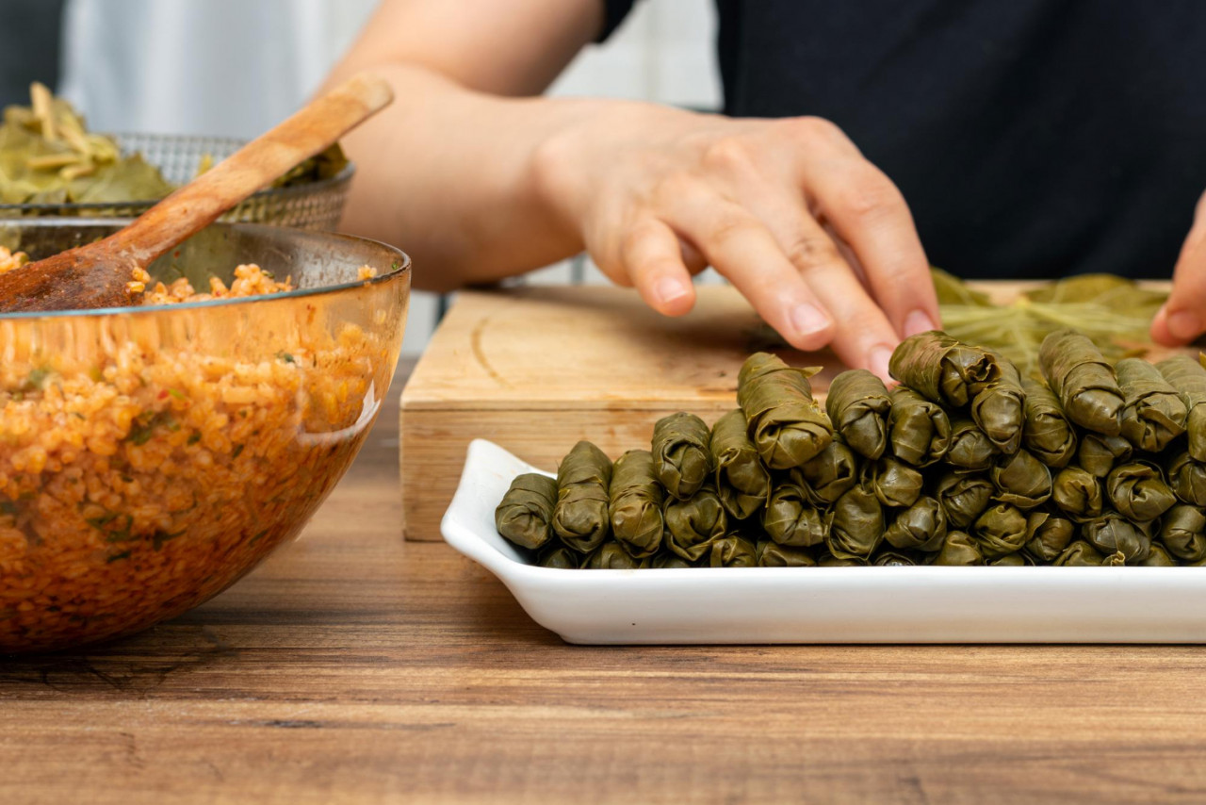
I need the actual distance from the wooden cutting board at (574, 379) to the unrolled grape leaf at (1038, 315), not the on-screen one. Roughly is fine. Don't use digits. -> twenty-five centimetres
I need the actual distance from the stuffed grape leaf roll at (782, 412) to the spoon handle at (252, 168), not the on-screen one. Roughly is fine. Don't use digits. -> twenty-four centimetres
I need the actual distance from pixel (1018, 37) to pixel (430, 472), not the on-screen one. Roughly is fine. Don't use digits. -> fifty-seven centimetres
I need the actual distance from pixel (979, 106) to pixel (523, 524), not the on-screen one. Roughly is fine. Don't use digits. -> sixty-two centimetres
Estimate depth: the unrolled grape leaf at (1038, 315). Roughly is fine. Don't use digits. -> eighty-three centimetres
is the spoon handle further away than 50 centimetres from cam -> yes
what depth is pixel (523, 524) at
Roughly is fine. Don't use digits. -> fifty-eight centimetres
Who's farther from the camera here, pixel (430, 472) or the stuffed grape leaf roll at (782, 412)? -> pixel (430, 472)
